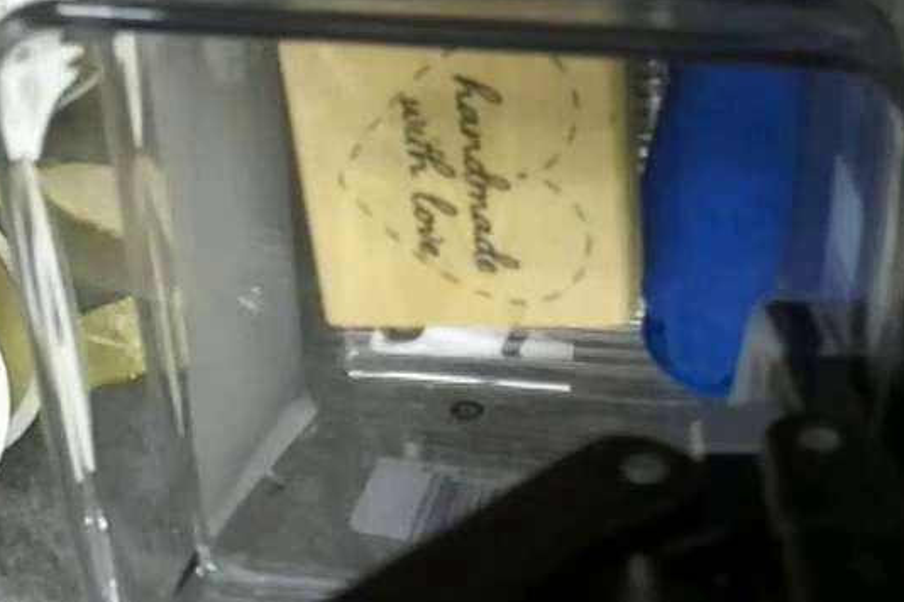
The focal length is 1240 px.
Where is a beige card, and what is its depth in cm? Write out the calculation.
Pixel: (468, 178)
Edges: (302, 184), (634, 186)
Span in the image = sqrt((634 - 302)^2 + (186 - 184)^2) = 332 px
Physical span: about 4.9 cm
Depth = focal length * physical span / span in the image = 1240 * 4.9 / 332 = 18.3 cm
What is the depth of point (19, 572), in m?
0.29
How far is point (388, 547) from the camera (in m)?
0.21
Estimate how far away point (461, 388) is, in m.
0.23
